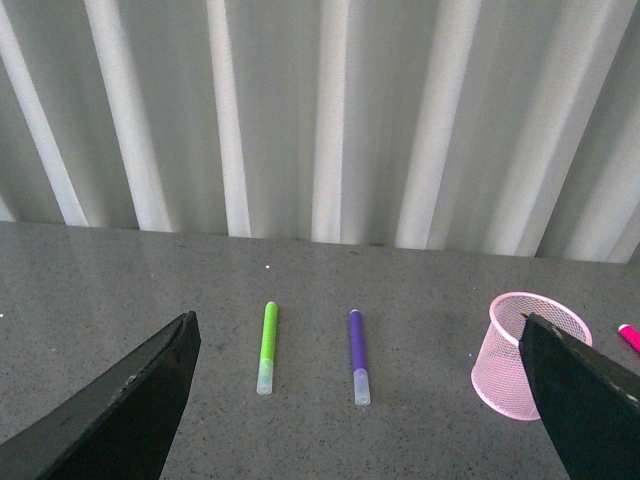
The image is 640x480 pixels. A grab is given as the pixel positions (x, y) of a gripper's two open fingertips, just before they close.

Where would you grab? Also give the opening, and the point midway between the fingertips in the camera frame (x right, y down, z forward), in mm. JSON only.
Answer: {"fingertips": [[342, 352], [373, 353]], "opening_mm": 37, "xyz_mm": [44, 126, 467]}

